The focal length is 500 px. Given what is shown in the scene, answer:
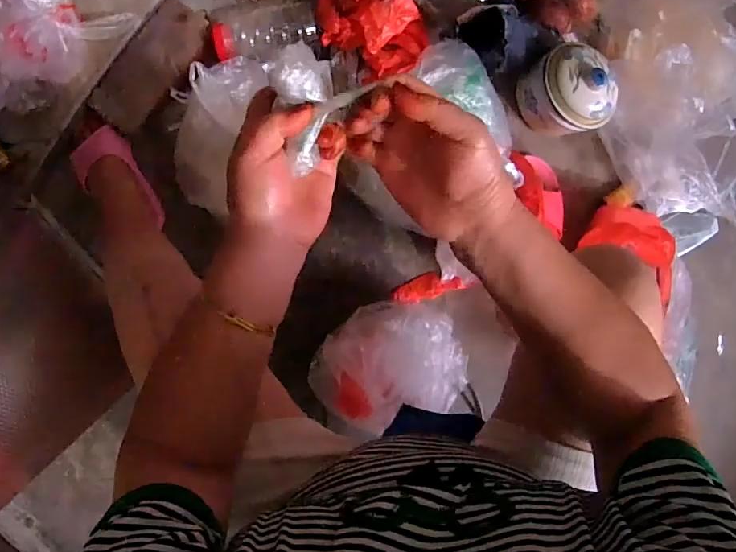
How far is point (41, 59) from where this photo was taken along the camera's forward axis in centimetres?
50.0

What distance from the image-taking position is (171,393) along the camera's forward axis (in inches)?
13.03

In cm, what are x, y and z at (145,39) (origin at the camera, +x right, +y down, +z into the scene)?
(-35.2, -39.7, 69.2)

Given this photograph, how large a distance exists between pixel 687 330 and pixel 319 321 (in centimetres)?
70.9

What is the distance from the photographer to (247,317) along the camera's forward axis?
33.9 centimetres

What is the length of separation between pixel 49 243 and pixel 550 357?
70.4 centimetres

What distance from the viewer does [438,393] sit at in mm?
755

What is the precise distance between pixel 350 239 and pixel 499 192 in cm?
52.2

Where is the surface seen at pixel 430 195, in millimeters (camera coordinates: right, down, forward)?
(43, -53, 329)

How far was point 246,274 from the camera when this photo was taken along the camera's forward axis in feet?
1.079

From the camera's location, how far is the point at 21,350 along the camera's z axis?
26.33 inches

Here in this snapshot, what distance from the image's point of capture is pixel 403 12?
66.6 centimetres

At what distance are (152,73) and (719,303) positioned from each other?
129.8 centimetres

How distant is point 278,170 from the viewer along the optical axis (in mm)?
323

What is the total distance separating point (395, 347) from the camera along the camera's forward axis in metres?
0.724

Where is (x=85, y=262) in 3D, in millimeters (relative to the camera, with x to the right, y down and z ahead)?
(-434, -20, 680)
